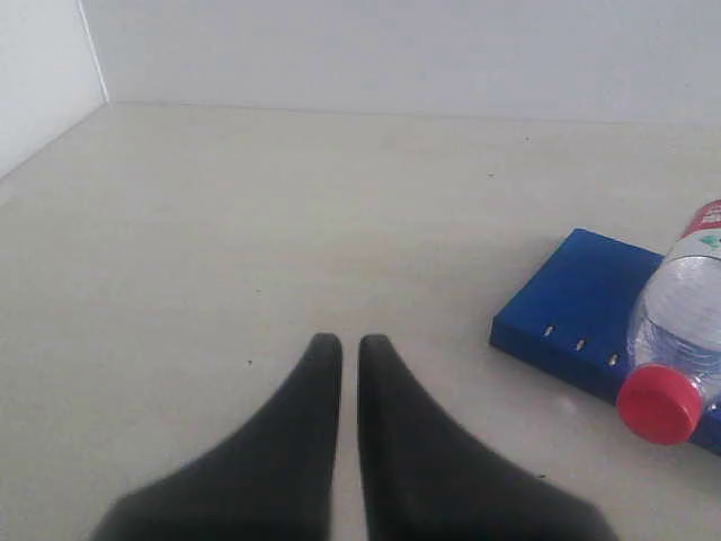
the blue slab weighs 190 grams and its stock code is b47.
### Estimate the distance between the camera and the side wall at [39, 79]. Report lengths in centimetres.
The camera is 60.5 cm from the side wall at [39, 79].

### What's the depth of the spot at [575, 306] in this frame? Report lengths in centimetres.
Roughly 35.9 cm from the viewpoint.

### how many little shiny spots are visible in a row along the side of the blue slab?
three

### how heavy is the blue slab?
190 grams

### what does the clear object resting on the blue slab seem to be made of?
it looks like it's made of plastic.

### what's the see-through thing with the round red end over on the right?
it's a bottle lying on its side.

